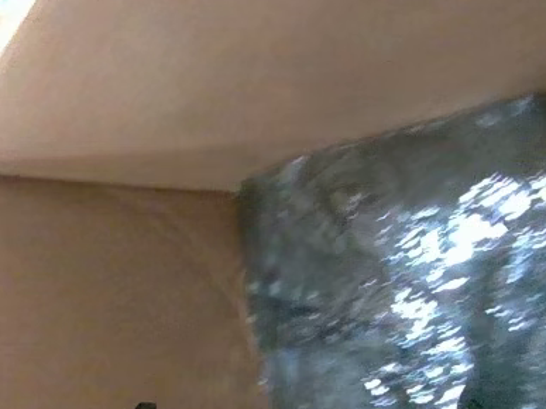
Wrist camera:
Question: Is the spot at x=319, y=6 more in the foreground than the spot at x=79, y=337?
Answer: yes

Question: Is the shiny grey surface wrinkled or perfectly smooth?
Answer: wrinkled

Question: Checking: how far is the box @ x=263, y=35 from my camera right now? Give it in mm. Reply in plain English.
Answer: The box @ x=263, y=35 appears at a camera distance of 137 mm.

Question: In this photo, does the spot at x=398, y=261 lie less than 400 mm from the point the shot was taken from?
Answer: yes

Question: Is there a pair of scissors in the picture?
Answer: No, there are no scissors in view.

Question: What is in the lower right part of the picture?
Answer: a shiny, dark grey plastic-like surface

